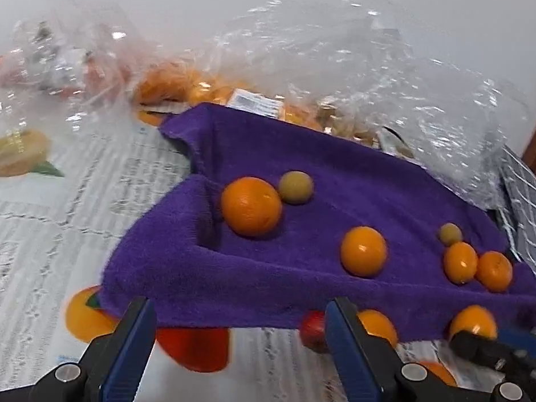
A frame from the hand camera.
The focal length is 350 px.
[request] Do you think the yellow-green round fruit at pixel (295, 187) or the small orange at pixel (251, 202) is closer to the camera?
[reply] The closer one is the small orange.
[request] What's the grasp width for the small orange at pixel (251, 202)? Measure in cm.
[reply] 3.9 cm wide.
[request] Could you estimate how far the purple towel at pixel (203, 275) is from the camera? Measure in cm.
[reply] 16.3 cm or so.
